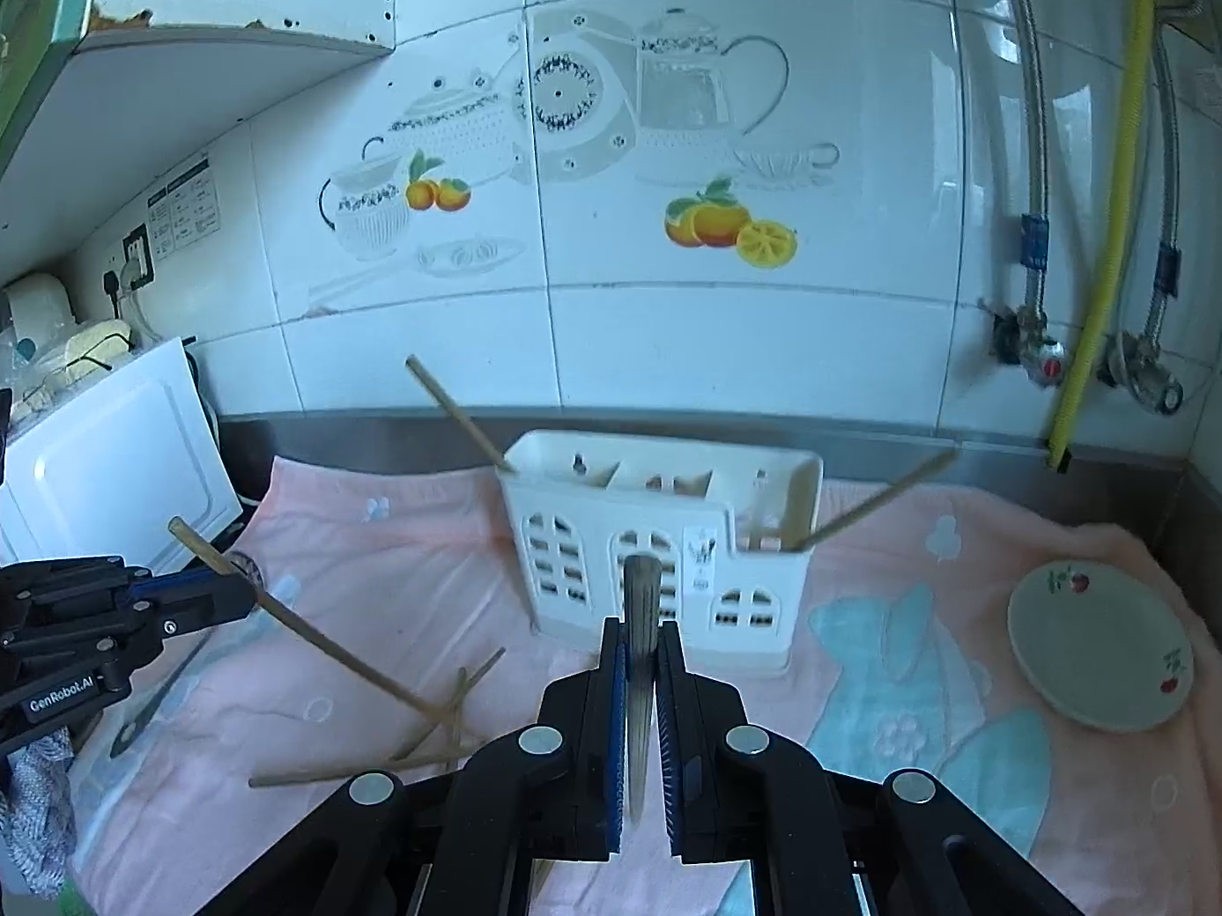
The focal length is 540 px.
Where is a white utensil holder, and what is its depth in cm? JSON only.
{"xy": [720, 511], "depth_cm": 28.9}
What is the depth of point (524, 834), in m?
0.065
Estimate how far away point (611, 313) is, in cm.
42.4
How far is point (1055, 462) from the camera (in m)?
0.371
